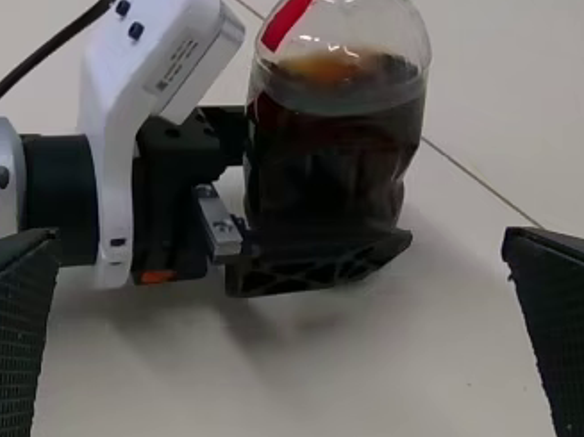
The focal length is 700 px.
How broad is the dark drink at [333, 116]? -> 61 mm
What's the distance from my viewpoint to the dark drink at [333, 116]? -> 238 mm
